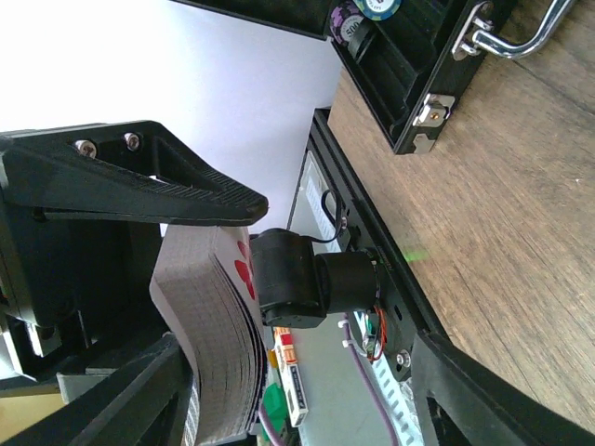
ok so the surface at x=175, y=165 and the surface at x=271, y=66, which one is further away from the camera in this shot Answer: The more distant is the surface at x=271, y=66.
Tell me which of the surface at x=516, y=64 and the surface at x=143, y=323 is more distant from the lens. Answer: That's the surface at x=516, y=64.
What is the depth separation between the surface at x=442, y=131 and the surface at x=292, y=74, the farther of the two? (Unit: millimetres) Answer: By about 238mm.
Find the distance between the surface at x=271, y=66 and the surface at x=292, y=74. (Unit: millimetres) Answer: Roughly 33mm.
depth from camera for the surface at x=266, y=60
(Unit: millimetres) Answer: The camera is 504mm from the surface at x=266, y=60.
